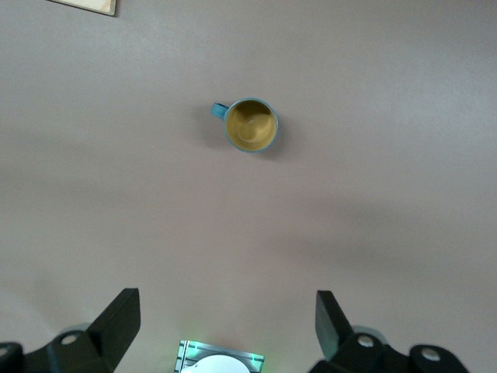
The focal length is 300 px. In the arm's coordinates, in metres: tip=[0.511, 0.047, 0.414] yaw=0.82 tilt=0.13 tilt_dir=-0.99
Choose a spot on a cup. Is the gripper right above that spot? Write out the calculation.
Cup: pixel (251, 120)
Where the gripper would land: (248, 167)
Gap right in the image: about 0.005 m
Gap up in the image: about 0.085 m
Image right, in the arm's axes = (cos(yaw), sin(yaw)) = (cos(0.82), sin(0.82)) = (0.682, 0.731)
Image up, in the arm's axes = (-sin(yaw), cos(yaw)) = (-0.731, 0.682)
Move = gap right * image right + gap up * image up = 0.005 * (0.682, 0.731) + 0.085 * (-0.731, 0.682) = (-0.059, 0.062) m
Target = tip + move = (0.511, 0.047) + (-0.059, 0.062) = (0.452, 0.109) m
Distance to move = sqrt((-0.059)^2 + 0.062^2) = 0.086 m
Lined up (within 0.02 m)? 0.086 >= 0.02, so no
